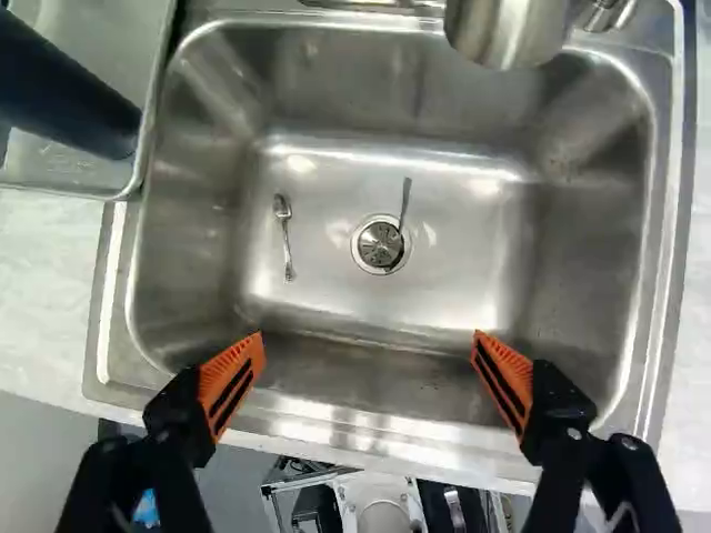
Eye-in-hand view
If you kept only the pixel columns with index below width / 2, would the faucet still be visible?
Answer:
no
Is it correct to say that the faucet sits farther from the camera than the drain?
Answer:
no
Starting at the faucet in the picture, which direction, right or left, leads horizontally to the drain?
Answer:
left
Treating the picture as a map oriented with south at the top, which is further south: the drain or the faucet?
Answer:
the faucet
If a gradient fades the image to black at its top edge, which of the drain or the faucet would be dimmed more?
Answer:
the faucet
